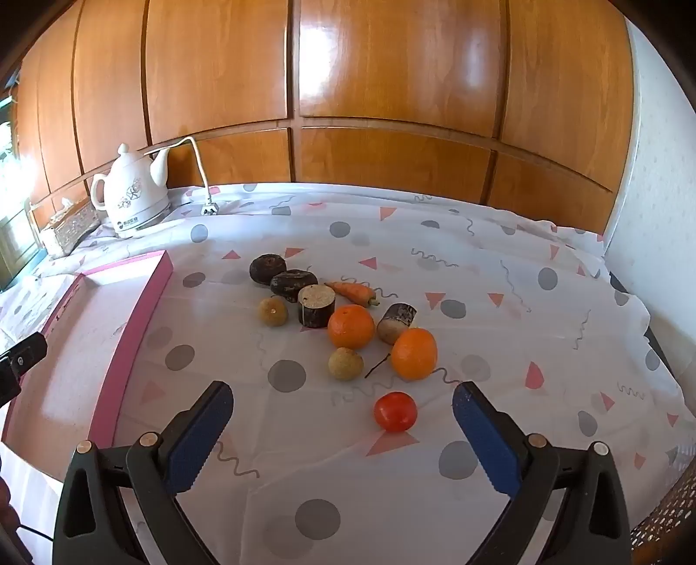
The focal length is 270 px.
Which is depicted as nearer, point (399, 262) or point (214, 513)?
point (214, 513)

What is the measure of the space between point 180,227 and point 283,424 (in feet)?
1.138

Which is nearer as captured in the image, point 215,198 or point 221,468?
point 221,468

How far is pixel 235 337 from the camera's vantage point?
0.227 m

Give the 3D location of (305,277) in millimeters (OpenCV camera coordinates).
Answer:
(-36, -24, 258)

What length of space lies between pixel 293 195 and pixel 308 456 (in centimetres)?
43.0

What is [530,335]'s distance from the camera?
9.33 inches

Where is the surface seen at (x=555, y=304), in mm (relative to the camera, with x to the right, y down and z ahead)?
(277, 2, 267)

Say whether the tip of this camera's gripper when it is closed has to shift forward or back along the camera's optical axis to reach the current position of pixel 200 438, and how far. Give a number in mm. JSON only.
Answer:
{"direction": "back", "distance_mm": 55}

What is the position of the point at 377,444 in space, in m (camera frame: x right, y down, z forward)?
(0.023, 0.094, 0.159)

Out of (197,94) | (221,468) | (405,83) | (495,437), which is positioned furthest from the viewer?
(197,94)

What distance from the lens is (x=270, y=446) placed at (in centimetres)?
15.5

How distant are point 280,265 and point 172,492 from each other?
25.3 centimetres

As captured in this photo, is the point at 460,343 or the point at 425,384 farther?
the point at 460,343

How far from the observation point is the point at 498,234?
1.163 ft

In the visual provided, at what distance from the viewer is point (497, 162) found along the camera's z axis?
0.391m

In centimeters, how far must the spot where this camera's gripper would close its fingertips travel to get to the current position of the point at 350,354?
6.6

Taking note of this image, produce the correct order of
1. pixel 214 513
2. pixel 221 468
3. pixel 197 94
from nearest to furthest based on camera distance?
pixel 214 513
pixel 221 468
pixel 197 94

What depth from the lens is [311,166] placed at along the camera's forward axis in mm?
459

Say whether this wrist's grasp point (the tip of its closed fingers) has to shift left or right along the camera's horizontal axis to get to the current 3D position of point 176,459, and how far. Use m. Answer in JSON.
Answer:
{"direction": "left", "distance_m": 0.050}

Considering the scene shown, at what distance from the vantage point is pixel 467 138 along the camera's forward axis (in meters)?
0.378

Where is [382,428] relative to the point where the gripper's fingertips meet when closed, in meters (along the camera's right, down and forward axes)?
(0.026, 0.050, 0.039)

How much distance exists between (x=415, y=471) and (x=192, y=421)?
138mm

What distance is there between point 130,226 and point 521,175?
0.782 meters

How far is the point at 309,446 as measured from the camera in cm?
15.7

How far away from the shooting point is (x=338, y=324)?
0.211 m

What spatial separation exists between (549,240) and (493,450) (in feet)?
1.462
